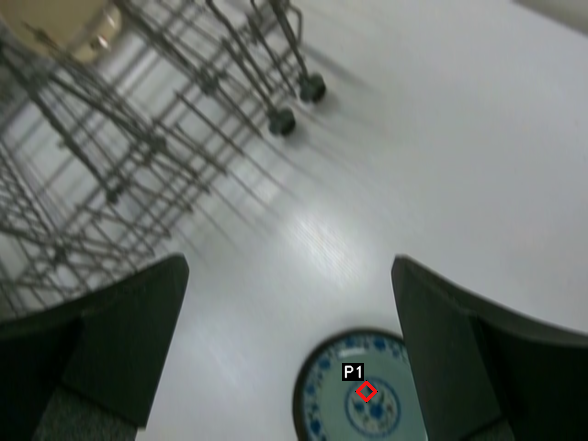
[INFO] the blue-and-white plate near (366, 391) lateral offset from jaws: right by 0.069 m
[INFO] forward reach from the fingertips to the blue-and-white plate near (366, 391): 0.016 m
